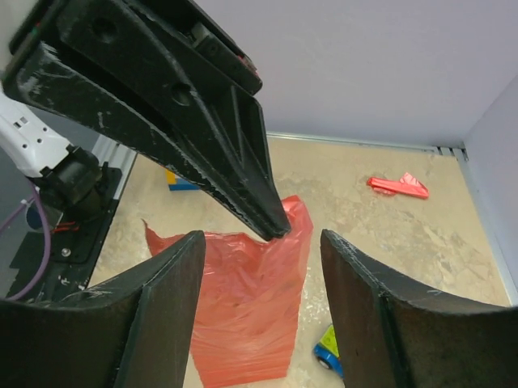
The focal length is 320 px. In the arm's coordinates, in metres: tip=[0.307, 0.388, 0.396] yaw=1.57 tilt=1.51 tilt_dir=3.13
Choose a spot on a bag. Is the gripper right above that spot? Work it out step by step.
Bag: pixel (254, 268)
Spot straight below the gripper: (260, 252)
Offset right in the picture ≈ -0.002 m
Offset up in the picture ≈ -0.005 m
Picture right, in the arm's axes = (cos(yaw), sin(yaw)) = (cos(1.57), sin(1.57)) = (0.001, 1.000)
Picture up, in the arm's axes = (-sin(yaw), cos(yaw)) = (-1.000, 0.001)
Move = offset right × picture right + offset up × picture up = -0.002 × (0.001, 1.000) + (-0.005) × (-1.000, 0.001) = (0.005, -0.002) m
Goal = tip + move = (0.307, 0.388) + (0.005, -0.002) = (0.312, 0.386) m
Length of the move = √(0.005² + (-0.002)²) = 0.005 m
Lined up (within 0.02 m)? 0.005 < 0.02, so yes
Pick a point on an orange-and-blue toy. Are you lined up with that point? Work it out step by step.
Orange-and-blue toy: pixel (326, 349)
Spot straight below the gripper: (260, 252)
Offset right in the picture ≈ 0.114 m
Offset up in the picture ≈ 0.017 m (measured in the arm's xy plane; from this camera angle, the point appears below the landing spot)
Picture right, in the arm's axes = (cos(yaw), sin(yaw)) = (cos(1.57), sin(1.57)) = (0.001, 1.000)
Picture up, in the arm's axes = (-sin(yaw), cos(yaw)) = (-1.000, 0.001)
Move = offset right × picture right + offset up × picture up = 0.114 × (0.001, 1.000) + 0.017 × (-1.000, 0.001) = (-0.017, 0.114) m
Goal = tip + move = (0.307, 0.388) + (-0.017, 0.114) = (0.290, 0.502) m
Length of the move = √((-0.017)² + 0.114²) = 0.115 m
Lined up (within 0.02 m)? 0.115 ≥ 0.02, so no
